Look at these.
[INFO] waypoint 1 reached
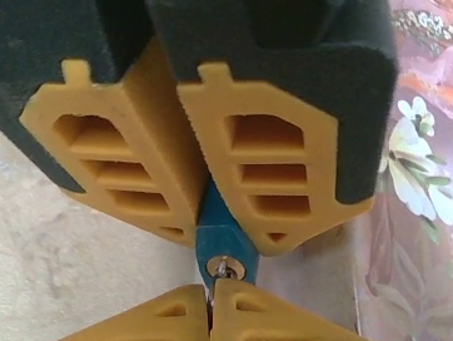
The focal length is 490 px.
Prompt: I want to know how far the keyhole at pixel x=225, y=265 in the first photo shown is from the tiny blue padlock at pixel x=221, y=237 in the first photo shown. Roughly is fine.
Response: approx 7mm

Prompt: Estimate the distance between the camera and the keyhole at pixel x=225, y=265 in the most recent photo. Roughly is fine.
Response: Maybe 99mm.

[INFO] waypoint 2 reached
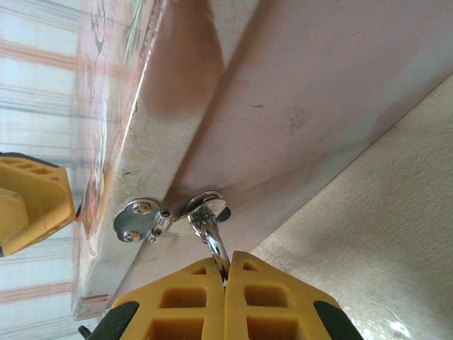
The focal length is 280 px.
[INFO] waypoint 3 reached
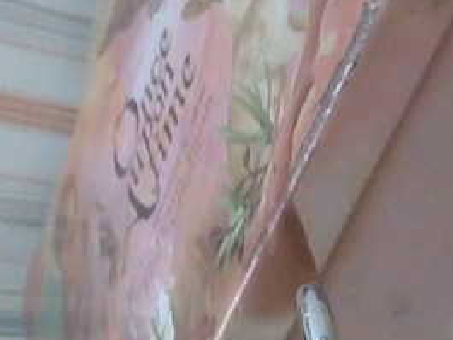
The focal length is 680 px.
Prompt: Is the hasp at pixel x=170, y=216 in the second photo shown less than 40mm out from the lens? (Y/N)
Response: N.

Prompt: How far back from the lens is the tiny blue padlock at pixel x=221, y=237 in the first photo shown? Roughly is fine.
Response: I'd say 96mm.

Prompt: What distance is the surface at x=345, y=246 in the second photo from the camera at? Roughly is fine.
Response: 108mm or so.

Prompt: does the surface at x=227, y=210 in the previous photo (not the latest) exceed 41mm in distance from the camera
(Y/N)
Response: Y.

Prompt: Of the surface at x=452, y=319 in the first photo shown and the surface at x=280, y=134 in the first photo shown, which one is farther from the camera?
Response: The surface at x=452, y=319 in the first photo shown lies farther out.

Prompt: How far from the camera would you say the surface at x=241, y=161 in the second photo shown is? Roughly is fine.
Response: I'd estimate 80mm.

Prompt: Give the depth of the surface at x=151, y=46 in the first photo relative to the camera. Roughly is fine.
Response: I'd say 69mm.

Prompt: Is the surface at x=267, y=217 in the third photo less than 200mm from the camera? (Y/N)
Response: Y.

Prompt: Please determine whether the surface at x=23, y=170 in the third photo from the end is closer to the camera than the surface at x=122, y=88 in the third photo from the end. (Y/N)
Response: N.

